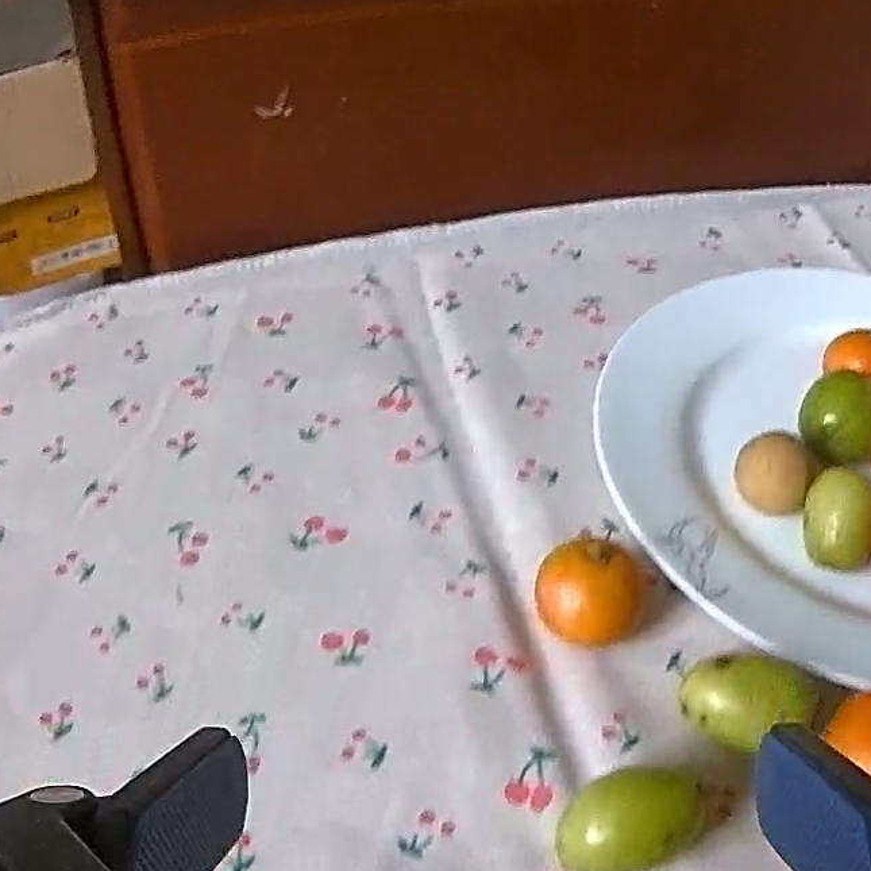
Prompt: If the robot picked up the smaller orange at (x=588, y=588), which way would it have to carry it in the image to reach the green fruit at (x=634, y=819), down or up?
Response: Down.

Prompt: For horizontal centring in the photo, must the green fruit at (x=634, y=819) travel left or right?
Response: Left.

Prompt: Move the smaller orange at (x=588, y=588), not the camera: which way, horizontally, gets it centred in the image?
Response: Left.

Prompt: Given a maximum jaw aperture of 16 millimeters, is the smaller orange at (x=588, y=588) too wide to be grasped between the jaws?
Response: Yes.

